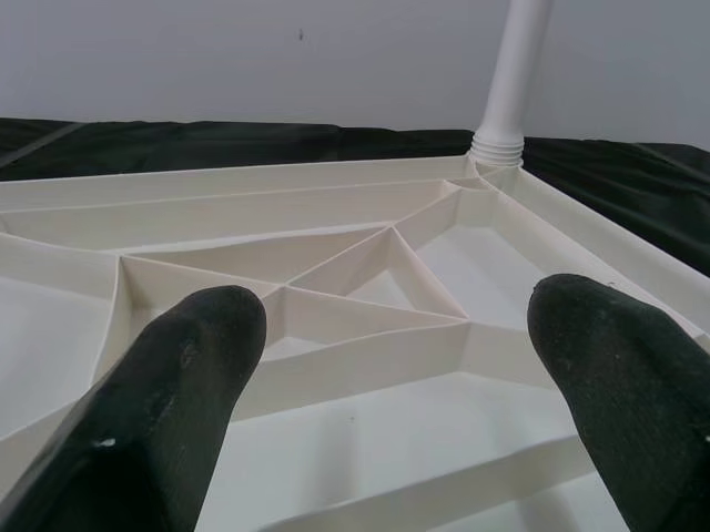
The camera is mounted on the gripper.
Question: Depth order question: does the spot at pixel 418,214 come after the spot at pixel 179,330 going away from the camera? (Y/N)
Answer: Y

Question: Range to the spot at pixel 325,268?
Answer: Close to 25.4 cm.

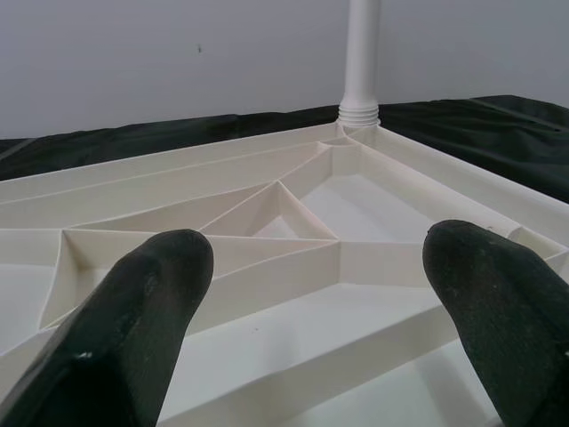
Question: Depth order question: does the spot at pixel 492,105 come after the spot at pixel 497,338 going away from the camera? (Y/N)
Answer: Y

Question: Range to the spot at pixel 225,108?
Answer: Close to 59.7 cm.

